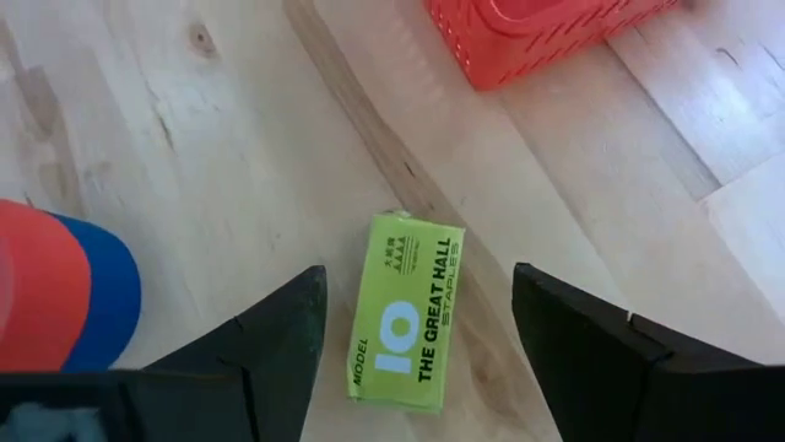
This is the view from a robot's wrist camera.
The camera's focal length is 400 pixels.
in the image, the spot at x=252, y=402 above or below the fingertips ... Below
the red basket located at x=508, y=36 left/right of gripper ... Right
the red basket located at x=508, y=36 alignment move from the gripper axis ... 0.021 meters to the right, 0.064 meters up
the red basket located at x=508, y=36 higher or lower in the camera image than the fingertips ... Higher
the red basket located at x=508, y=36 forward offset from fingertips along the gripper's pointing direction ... 0.022 meters
